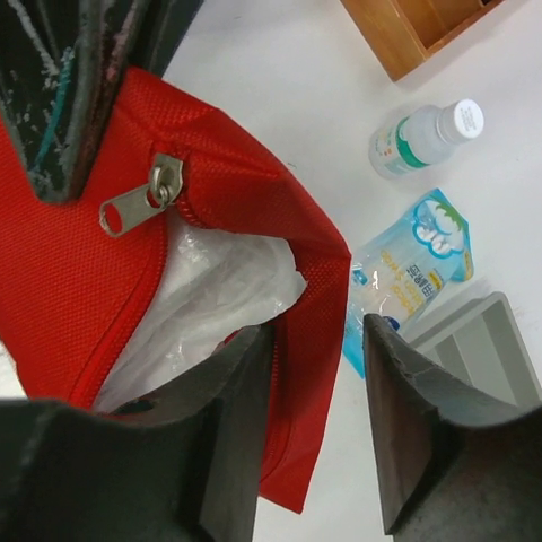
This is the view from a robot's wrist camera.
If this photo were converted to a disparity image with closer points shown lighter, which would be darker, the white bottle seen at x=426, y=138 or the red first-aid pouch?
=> The white bottle
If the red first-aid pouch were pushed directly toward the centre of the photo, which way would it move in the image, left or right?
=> Right
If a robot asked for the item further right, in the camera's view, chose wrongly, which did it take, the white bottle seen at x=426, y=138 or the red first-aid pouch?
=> The red first-aid pouch
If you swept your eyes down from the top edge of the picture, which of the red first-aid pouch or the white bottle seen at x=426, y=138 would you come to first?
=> The white bottle
